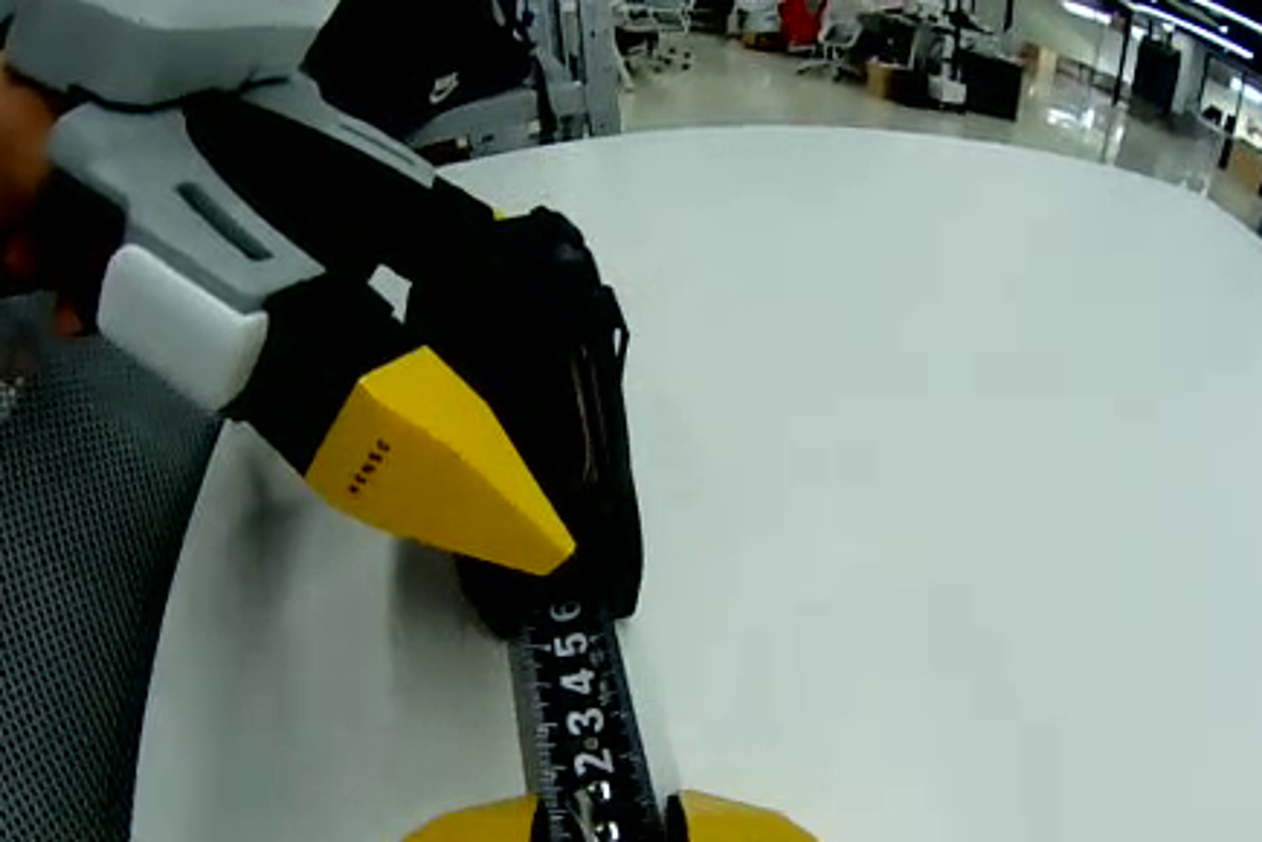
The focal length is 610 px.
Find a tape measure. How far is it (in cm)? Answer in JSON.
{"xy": [587, 762], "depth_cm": 12.1}
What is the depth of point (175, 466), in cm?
21.8
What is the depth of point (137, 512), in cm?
19.4
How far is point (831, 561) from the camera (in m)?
0.168
